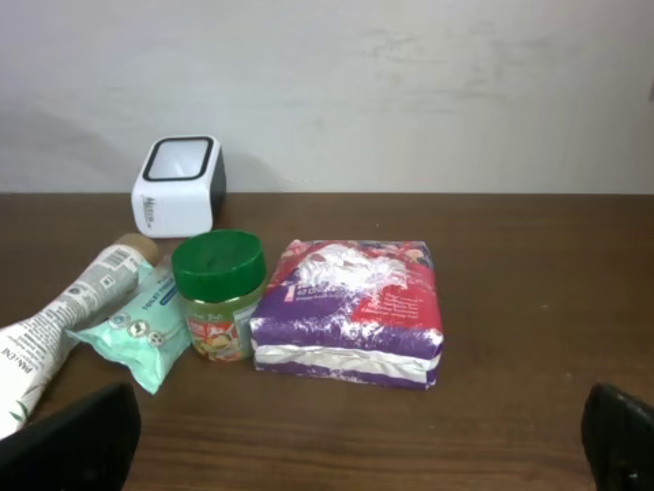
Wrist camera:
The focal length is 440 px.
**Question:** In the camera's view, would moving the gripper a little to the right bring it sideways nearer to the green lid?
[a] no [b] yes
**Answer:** a

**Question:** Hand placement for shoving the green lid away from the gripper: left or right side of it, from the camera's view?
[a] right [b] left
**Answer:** a

